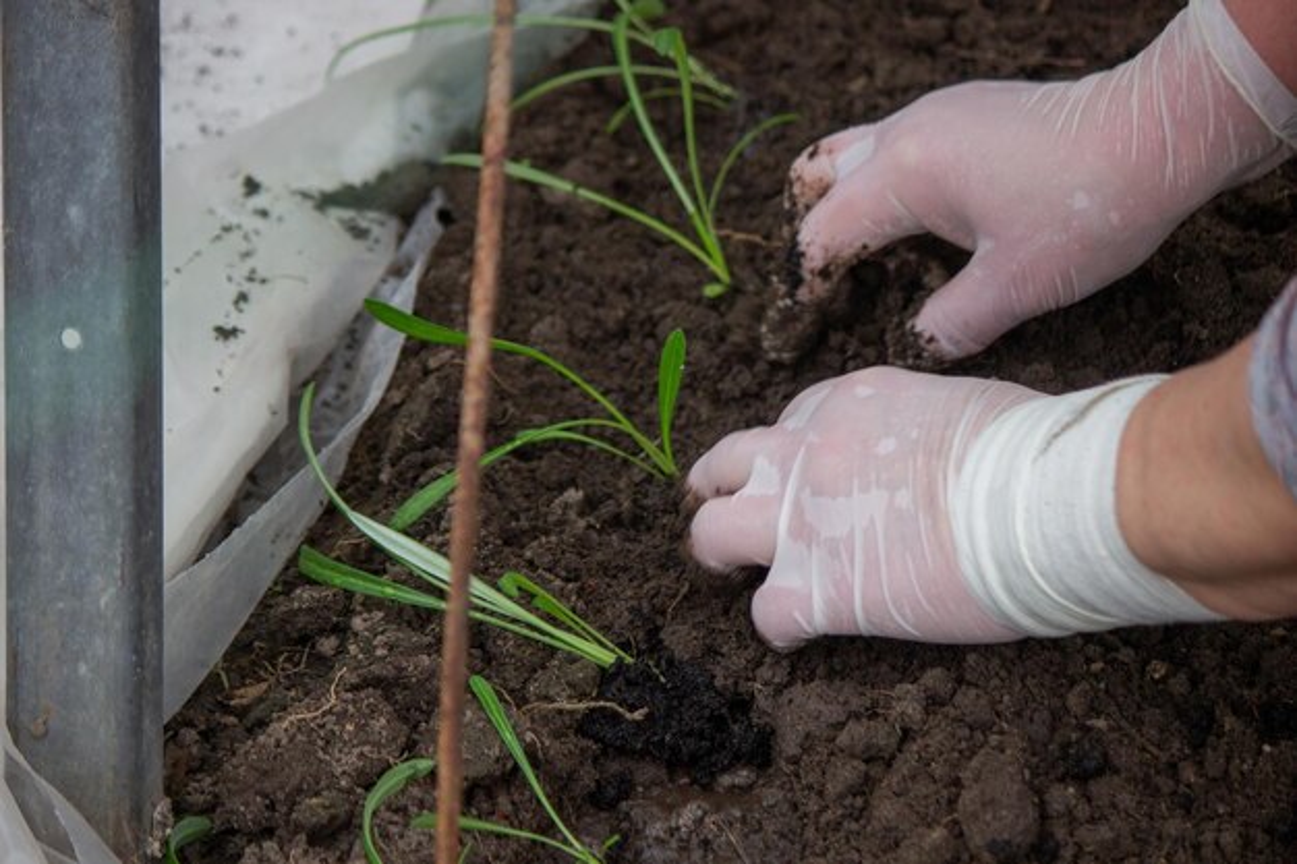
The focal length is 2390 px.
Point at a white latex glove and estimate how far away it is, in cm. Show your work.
Pixel: (933, 512)
Endpoints: (693, 492), (1215, 616)
Apparent span = √((1215 - 693)² + (616 - 492)²) = 537 px
Physical span ≈ 17.3 cm
Distance = focal length · physical span / apparent span = 2390 · 17.3 / 537 = 77.0 cm
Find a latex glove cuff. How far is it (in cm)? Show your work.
Pixel: (1057, 521)
Endpoints: (1030, 402), (1084, 630)
Apparent span = √((1084 - 1030)² + (630 - 402)²) = 234 px
Physical span ≈ 7.1 cm
Distance = focal length · physical span / apparent span = 2390 · 7.1 / 234 = 72.5 cm
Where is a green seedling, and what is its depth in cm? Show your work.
Pixel: (436, 572)
Endpoints: (299, 436), (630, 659)
Apparent span = √((630 - 299)² + (659 - 436)²) = 399 px
Physical span ≈ 13.7 cm
Distance = focal length · physical span / apparent span = 2390 · 13.7 / 399 = 82.1 cm
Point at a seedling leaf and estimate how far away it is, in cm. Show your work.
Pixel: (440, 568)
Endpoints: (299, 436), (610, 664)
Apparent span = √((610 - 299)² + (664 - 436)²) = 386 px
Physical span ≈ 13.3 cm
Distance = focal length · physical span / apparent span = 2390 · 13.3 / 386 = 82.3 cm
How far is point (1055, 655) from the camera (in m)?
0.798
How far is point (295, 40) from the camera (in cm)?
102.4
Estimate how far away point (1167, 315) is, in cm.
88.4
